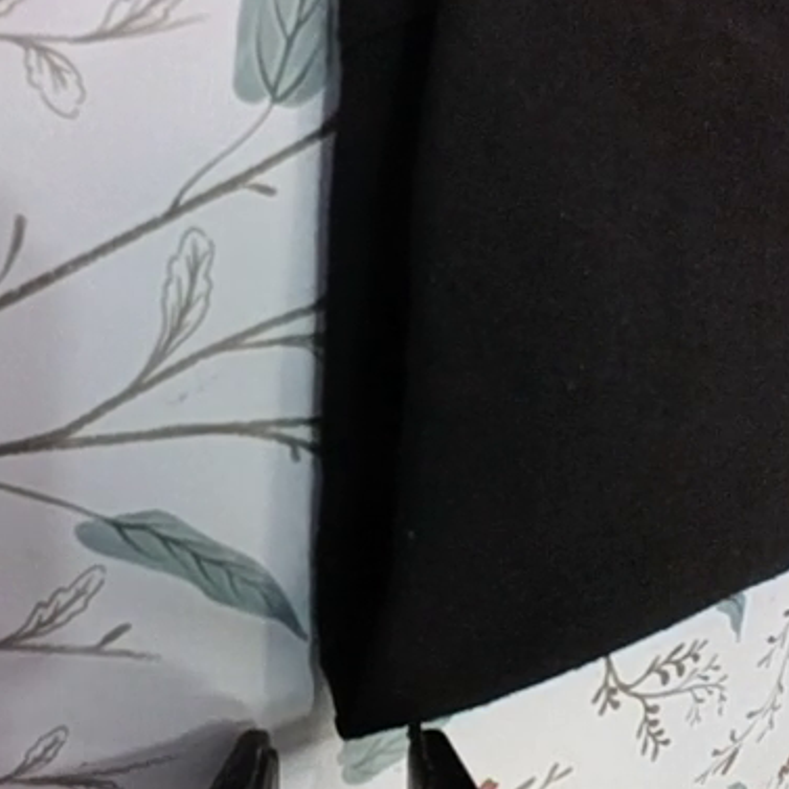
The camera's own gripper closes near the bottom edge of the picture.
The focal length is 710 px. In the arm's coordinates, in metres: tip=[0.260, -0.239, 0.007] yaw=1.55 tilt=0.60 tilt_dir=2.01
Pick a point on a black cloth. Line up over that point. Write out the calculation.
Black cloth: pixel (643, 201)
Spot straight below the gripper: (319, 733)
Gap right in the picture ≈ 0.055 m
Gap up in the picture ≈ 0.079 m
Picture right, in the arm's axes = (cos(yaw), sin(yaw)) = (cos(1.55), sin(1.55)) = (0.021, 1.000)
Picture up, in the arm's axes = (-sin(yaw), cos(yaw)) = (-1.000, 0.021)
Move = gap right · picture right + gap up · picture up = 0.055 · (0.021, 1.000) + 0.079 · (-1.000, 0.021) = (-0.078, 0.057) m
Goal = tip + move = (0.260, -0.239) + (-0.078, 0.057) = (0.182, -0.182) m
Distance to move = √((-0.078)² + 0.057²) = 0.097 m
Lined up to begin with (within 0.02 m)? 0.097 ≥ 0.02, so no
